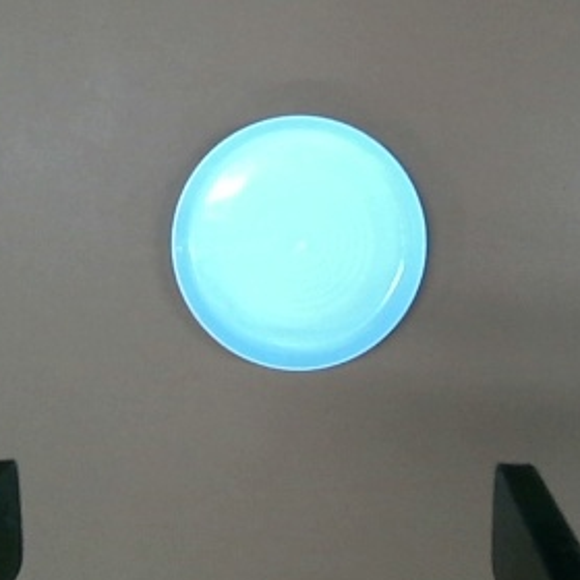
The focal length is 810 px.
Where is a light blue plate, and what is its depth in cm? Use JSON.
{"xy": [297, 228], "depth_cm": 60.0}
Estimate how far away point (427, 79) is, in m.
0.61
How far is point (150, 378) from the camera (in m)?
0.60
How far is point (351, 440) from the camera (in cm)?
60.1
